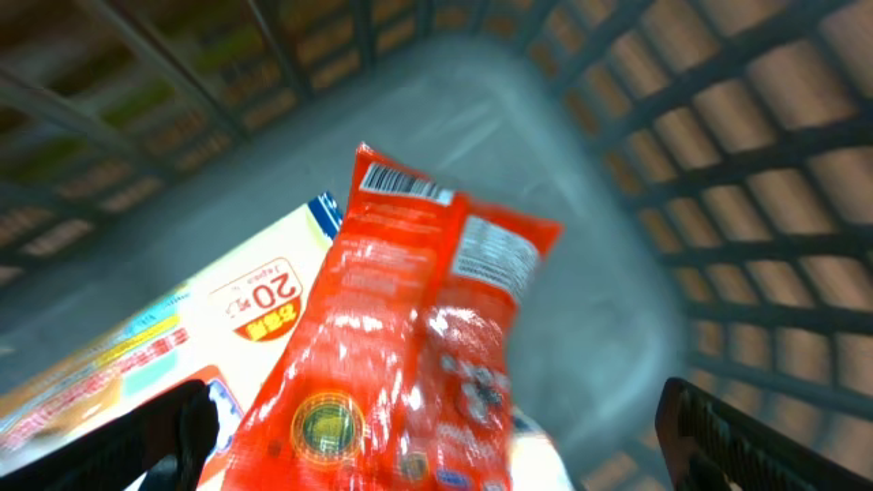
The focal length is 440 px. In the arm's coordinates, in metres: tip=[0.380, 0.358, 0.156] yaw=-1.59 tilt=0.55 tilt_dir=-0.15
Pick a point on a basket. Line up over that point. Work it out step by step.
Basket: pixel (737, 179)
Spot straight below the gripper: (414, 333)
Gap right in the image ≈ 0.113 m
Gap up in the image ≈ 0.064 m
Image right, in the arm's axes = (cos(yaw), sin(yaw)) = (cos(-1.59), sin(-1.59)) = (-0.019, -1.000)
Image up, in the arm's axes = (-sin(yaw), cos(yaw)) = (1.000, -0.019)
Move = gap right × image right + gap up × image up = 0.113 × (-0.019, -1.000) + 0.064 × (1.000, -0.019) = (0.062, -0.114) m
Goal = tip + move = (0.380, 0.358) + (0.062, -0.114) = (0.442, 0.244) m
Length of the move = √(0.062² + (-0.114)²) = 0.130 m
Lined up already (within 0.02 m)? 0.130 ≥ 0.02, so no
